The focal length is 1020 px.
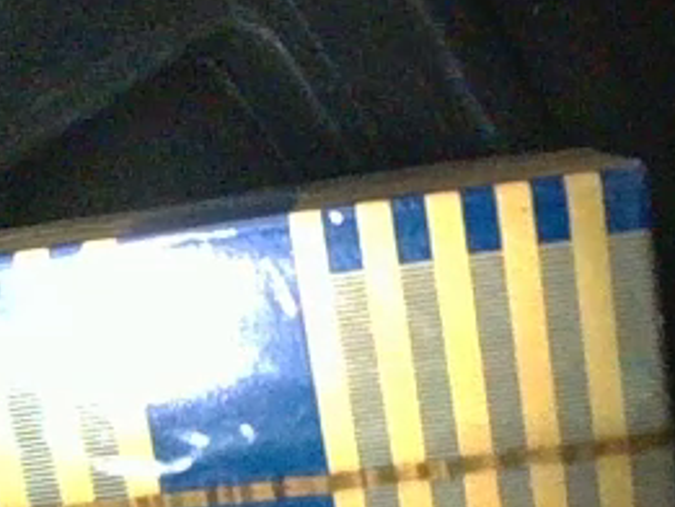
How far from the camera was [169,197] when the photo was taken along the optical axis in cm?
10.9

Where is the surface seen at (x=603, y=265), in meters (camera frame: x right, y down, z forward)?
(0.020, 0.001, 0.074)

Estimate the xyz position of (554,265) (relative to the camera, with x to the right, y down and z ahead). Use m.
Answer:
(0.016, 0.001, 0.074)

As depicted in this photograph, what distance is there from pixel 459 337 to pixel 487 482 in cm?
1.1

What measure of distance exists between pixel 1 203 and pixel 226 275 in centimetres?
3.8

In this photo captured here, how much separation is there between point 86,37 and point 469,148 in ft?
0.13

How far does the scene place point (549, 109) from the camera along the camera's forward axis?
0.10 metres

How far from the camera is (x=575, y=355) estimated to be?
7.5cm

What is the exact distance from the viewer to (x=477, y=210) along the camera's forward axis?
74mm

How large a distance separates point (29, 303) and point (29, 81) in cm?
3.5

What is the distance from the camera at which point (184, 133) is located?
0.11 metres

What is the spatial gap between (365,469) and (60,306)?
26mm

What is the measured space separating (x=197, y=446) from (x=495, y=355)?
23 millimetres

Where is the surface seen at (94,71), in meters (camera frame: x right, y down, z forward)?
(-0.024, -0.018, 0.105)

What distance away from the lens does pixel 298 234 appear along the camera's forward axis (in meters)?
0.07

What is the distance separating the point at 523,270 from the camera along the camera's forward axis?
7.5 cm

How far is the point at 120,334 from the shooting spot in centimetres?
7.6

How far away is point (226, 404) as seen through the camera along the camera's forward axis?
7.6 centimetres
